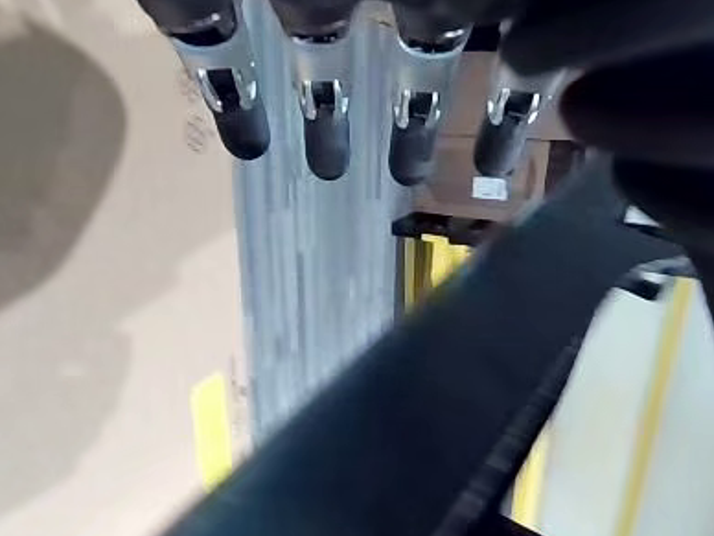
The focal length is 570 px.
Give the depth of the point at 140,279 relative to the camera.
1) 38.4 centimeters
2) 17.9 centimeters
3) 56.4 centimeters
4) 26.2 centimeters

1) 38.4 centimeters

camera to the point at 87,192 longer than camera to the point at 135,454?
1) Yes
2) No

2) No

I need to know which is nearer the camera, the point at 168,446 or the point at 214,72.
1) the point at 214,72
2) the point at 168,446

1) the point at 214,72

